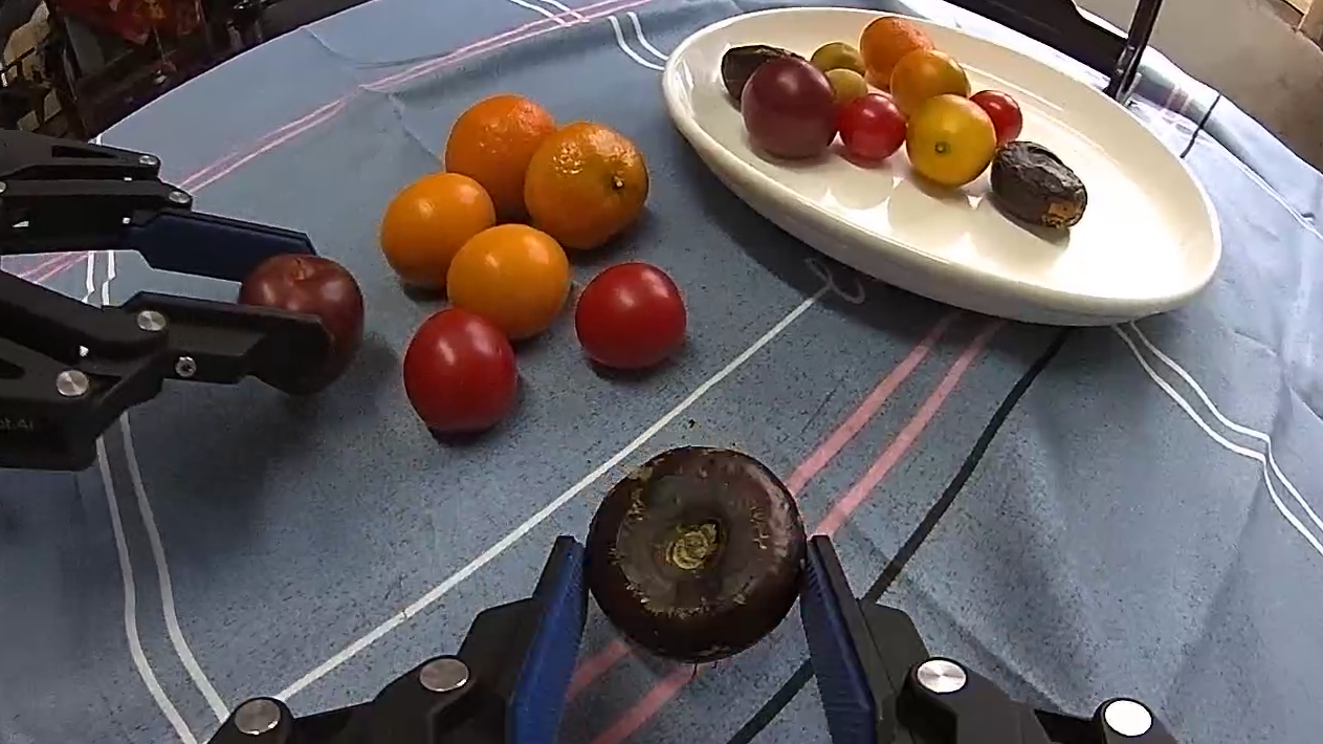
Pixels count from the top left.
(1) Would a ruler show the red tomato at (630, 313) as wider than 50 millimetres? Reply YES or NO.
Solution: NO
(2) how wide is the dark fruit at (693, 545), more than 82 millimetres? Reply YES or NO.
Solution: NO
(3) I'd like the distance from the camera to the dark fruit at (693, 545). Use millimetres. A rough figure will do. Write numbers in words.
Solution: One hundred seventeen millimetres
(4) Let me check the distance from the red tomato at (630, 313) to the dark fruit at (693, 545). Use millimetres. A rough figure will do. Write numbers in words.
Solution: Seventy-seven millimetres
